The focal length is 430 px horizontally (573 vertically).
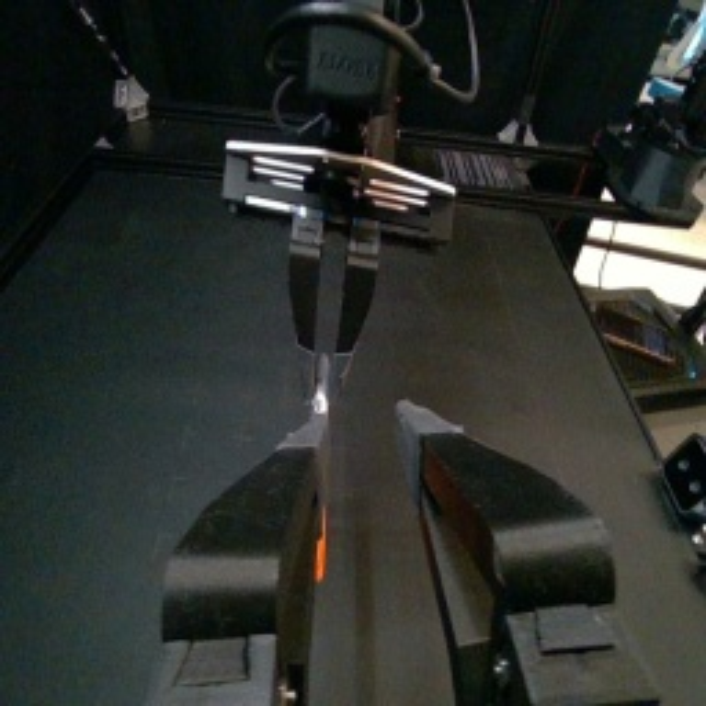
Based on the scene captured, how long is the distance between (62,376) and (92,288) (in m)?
0.109

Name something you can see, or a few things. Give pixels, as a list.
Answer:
- pen (321,395)

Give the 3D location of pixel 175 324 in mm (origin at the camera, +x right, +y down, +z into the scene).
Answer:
(-199, -29, 484)

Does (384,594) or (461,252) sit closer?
(384,594)

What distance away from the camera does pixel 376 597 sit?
1.100 ft

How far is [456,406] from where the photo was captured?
456mm

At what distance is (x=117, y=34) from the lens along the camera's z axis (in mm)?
730

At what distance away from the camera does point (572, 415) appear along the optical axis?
466 mm

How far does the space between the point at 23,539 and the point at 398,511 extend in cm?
30.0

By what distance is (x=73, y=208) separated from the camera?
0.593 metres

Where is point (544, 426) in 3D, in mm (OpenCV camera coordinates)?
(202, 54, 453)

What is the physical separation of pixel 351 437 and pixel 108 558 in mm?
216

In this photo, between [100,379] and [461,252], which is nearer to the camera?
[100,379]

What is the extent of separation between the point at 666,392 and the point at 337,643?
2.298 feet

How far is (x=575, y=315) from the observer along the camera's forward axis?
0.568 m

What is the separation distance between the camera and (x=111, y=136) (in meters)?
0.714

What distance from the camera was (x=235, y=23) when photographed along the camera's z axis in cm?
77.8
